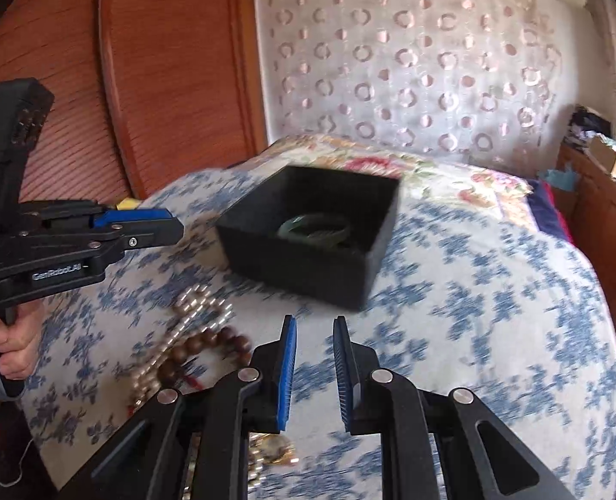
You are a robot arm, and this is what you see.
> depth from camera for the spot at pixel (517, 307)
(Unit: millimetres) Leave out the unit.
174
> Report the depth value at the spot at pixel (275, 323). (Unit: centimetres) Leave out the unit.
19.2
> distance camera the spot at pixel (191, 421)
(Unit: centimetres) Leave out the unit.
6.1
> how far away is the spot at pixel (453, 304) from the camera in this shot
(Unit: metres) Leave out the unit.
0.188
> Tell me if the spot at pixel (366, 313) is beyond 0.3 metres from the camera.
no
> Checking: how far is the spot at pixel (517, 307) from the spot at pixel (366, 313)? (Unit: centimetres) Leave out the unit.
14.1
